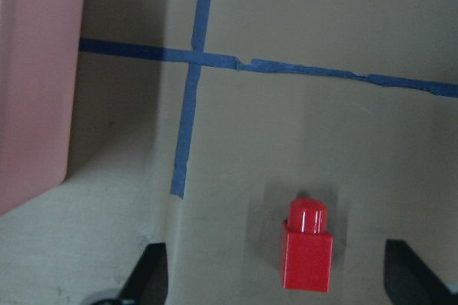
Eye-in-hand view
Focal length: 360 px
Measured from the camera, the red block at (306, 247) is 9.4 in away.
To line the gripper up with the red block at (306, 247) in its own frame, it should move 1.1 in to the right and 1.4 in down.
